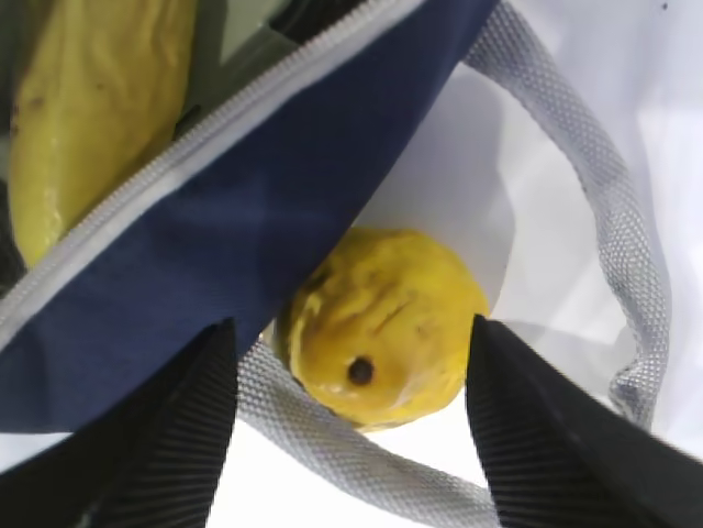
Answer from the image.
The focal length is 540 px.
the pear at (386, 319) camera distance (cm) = 14.1
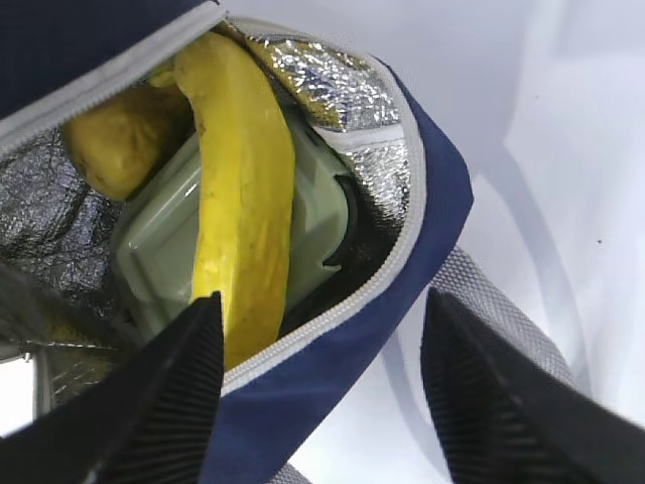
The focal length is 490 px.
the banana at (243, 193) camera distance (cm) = 19.8
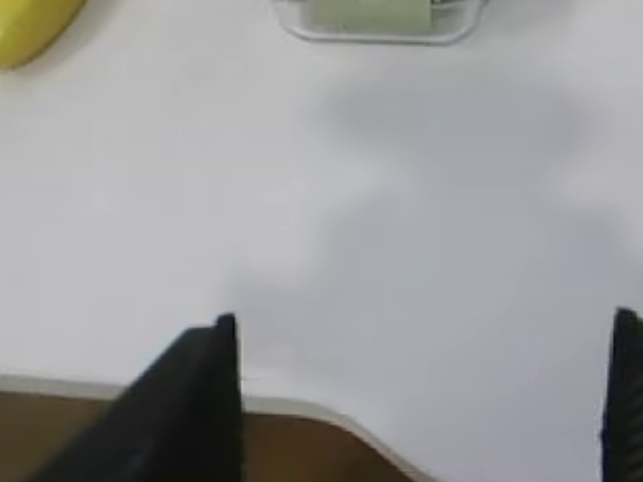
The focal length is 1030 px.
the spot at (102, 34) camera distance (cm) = 44.3
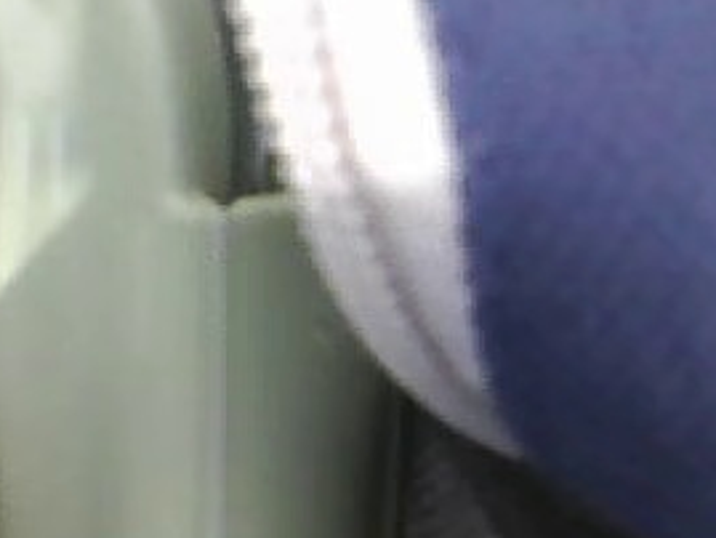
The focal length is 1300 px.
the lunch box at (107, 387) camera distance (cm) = 9.7
